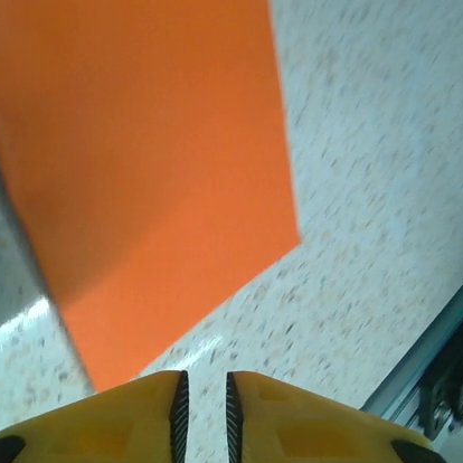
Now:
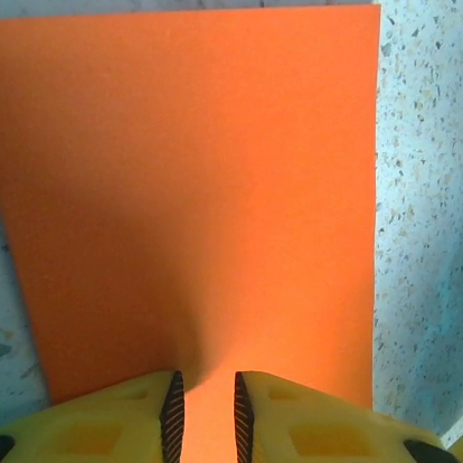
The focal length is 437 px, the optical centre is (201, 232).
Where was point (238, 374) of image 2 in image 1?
on the gripper
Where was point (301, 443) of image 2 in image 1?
on the gripper
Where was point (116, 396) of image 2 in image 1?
on the gripper
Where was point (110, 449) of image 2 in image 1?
on the gripper
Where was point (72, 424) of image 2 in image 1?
on the gripper
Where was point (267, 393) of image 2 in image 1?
on the gripper
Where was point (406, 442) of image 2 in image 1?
on the gripper
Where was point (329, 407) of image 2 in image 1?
on the gripper
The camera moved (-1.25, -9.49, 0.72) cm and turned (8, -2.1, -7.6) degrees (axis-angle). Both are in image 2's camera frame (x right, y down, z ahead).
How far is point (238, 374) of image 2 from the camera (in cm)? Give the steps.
In image 1: it moves with the camera, so can't triangulate
Depth ≈ 8.5 cm
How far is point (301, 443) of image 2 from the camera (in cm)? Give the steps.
In image 1: it moves with the camera, so can't triangulate
Depth ≈ 6.9 cm
